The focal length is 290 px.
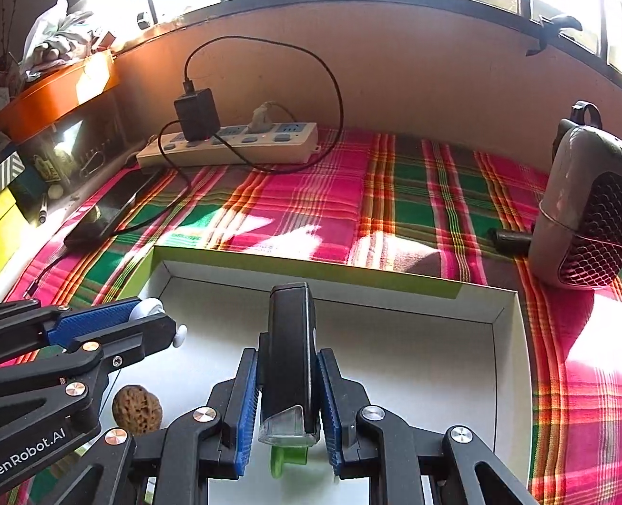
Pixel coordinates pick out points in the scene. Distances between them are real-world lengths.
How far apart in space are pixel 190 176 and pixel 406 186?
25.1 centimetres

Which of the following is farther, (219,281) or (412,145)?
(412,145)

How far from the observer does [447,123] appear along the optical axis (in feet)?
1.15

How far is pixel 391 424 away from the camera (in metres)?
0.07

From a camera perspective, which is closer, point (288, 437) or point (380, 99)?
point (288, 437)

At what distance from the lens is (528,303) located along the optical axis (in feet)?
0.58

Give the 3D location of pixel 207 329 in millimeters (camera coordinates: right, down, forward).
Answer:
(-66, 49, 175)

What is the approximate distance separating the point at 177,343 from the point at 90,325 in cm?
4.7

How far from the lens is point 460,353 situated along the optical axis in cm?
15.3

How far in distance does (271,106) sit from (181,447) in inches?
16.61

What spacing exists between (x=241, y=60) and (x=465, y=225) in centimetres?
37.3

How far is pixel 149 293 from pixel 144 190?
0.19 metres

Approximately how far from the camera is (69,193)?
375 mm

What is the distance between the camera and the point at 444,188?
0.28 m

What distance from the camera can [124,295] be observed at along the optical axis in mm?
160

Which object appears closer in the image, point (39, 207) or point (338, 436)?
point (338, 436)

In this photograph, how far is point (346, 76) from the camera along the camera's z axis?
13.72 inches

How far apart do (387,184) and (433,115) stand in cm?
16.5

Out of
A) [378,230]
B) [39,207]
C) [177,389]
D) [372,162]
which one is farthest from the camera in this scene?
[39,207]

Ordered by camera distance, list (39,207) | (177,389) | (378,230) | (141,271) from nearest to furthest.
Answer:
1. (177,389)
2. (141,271)
3. (378,230)
4. (39,207)

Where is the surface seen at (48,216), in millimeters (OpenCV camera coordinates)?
(-428, -77, 337)

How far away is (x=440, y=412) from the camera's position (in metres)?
0.13

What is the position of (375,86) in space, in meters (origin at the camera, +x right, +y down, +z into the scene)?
(0.092, -0.227, 0.348)
